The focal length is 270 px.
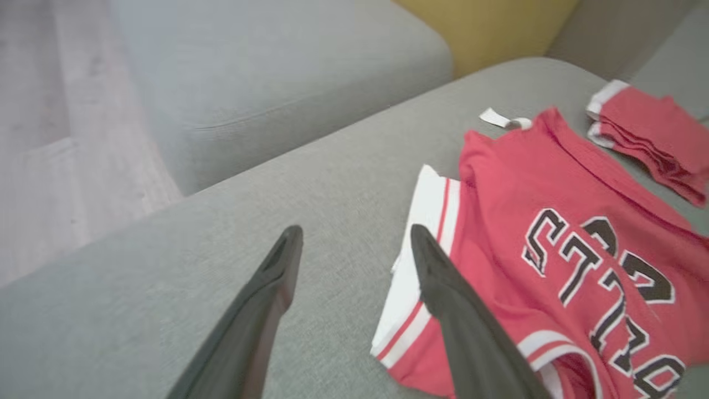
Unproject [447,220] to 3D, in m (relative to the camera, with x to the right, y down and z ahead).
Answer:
(0.075, 0.007, 0.218)

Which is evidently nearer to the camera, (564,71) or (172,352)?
(172,352)

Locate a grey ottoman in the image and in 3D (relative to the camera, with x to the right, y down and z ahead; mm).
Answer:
[266, 83], at (-134, -193, 406)

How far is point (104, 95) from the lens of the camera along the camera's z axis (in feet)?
2.97

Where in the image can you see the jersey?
(553, 233)

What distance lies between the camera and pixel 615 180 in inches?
10.68

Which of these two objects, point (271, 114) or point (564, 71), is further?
point (564, 71)

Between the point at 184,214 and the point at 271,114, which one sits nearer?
the point at 184,214

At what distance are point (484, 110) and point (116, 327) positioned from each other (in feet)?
1.46

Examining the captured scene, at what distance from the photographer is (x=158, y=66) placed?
1.365 feet

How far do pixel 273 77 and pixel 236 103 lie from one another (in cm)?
7.3

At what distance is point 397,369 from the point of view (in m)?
0.16

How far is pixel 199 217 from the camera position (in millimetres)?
251

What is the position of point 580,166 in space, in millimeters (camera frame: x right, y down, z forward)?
(243, -49, 285)

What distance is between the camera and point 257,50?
434 mm

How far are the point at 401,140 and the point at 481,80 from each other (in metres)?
0.21

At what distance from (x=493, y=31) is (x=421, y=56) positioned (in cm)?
17.9

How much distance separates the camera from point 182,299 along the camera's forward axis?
8.01 inches

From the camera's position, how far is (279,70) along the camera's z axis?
1.378 ft
